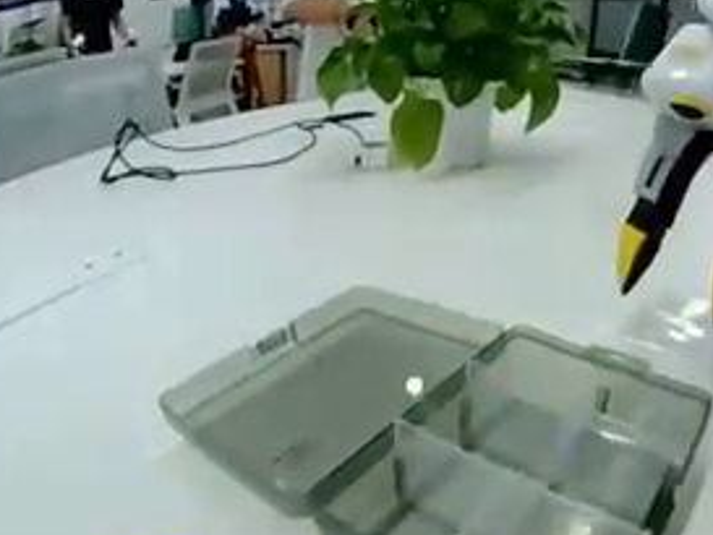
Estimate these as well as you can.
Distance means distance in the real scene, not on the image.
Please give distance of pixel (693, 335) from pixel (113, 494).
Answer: 39.9 centimeters
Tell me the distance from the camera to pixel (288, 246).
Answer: 52.3 centimeters
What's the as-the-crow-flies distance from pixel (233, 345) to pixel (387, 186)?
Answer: 36.9 centimeters
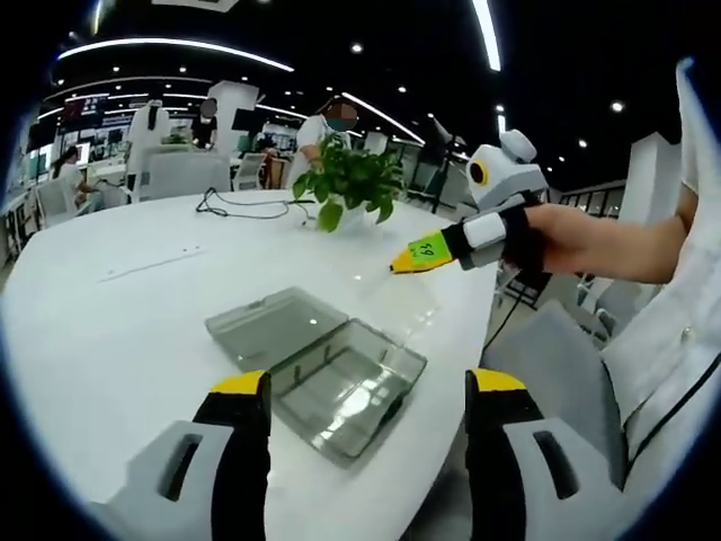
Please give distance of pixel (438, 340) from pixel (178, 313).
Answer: 42.7 centimeters
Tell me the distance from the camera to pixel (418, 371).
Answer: 26.2 centimeters
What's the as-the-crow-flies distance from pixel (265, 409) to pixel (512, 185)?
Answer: 24.7 centimeters
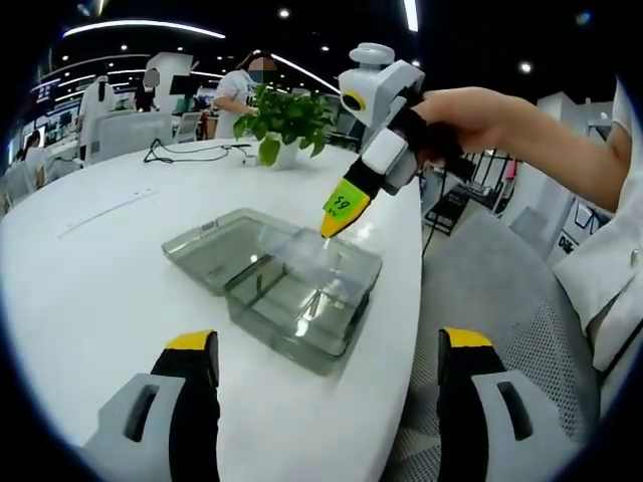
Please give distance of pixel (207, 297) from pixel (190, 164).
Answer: 58.9 centimeters
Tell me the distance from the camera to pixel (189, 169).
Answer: 52.6 centimeters
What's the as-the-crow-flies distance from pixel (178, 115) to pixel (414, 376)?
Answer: 410.1 centimeters
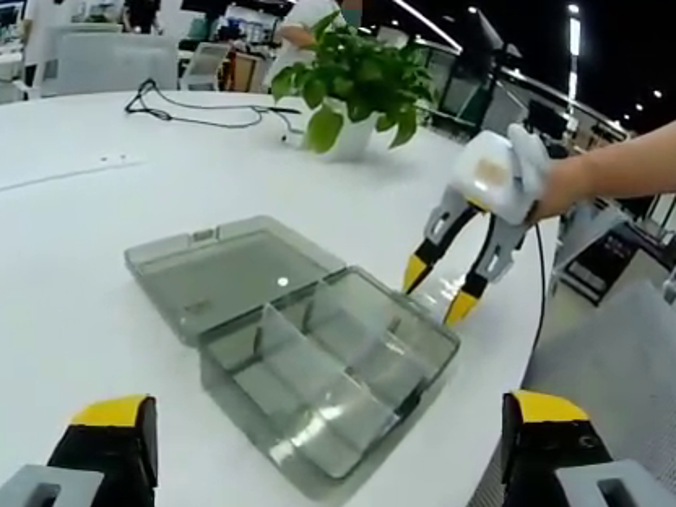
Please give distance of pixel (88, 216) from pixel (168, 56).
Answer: 98.7 centimeters
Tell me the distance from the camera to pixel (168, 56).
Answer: 96.3 centimeters
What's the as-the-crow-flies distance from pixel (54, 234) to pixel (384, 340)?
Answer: 34.8 centimeters
